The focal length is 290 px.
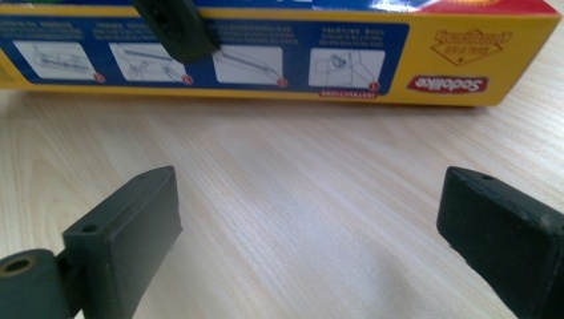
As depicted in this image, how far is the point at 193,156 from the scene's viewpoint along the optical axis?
0.174m

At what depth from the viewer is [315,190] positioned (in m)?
0.153

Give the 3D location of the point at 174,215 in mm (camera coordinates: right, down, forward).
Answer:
(-34, 18, 92)

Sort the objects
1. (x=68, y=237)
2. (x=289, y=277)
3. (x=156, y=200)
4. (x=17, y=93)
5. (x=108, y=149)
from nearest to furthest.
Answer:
(x=68, y=237), (x=156, y=200), (x=289, y=277), (x=108, y=149), (x=17, y=93)

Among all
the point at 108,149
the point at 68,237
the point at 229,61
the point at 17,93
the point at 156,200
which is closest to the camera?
the point at 68,237

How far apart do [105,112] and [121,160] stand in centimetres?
4.9

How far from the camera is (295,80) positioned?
0.161 m

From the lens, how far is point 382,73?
0.502ft

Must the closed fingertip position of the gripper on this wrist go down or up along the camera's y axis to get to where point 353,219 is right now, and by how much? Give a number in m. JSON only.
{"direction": "down", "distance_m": 0.023}

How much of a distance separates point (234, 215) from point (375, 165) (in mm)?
80

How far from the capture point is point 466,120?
0.168 m

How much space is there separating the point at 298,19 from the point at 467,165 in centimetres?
11.5

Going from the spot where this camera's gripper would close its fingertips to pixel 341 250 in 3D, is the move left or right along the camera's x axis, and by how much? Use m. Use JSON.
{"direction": "right", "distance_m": 0.019}

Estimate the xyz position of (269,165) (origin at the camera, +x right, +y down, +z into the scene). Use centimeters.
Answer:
(-0.7, 0.4, 16.5)

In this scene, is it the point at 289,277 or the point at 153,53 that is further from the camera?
the point at 153,53

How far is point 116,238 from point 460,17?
0.508ft

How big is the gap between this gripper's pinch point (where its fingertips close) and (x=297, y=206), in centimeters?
4.1

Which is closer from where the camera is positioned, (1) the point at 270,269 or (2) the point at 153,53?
(1) the point at 270,269

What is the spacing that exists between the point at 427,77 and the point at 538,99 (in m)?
0.079

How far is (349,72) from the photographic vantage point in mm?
154

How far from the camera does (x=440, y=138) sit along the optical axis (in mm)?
163

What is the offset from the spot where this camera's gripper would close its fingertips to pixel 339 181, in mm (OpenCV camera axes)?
(22, 5, 42)

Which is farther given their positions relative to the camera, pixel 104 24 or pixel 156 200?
pixel 104 24

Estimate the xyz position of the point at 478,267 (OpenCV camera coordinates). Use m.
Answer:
(0.054, 0.030, 0.079)

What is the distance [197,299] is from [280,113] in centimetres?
11.4

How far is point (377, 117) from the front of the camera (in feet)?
0.579

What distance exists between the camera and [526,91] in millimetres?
176
